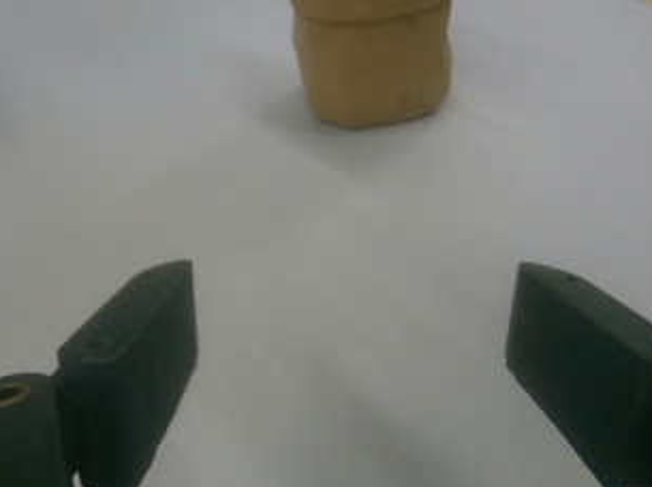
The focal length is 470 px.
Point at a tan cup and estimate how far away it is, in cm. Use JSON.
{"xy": [373, 48], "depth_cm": 21.0}
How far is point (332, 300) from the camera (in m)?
0.19
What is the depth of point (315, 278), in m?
0.19
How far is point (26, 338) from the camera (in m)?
0.18
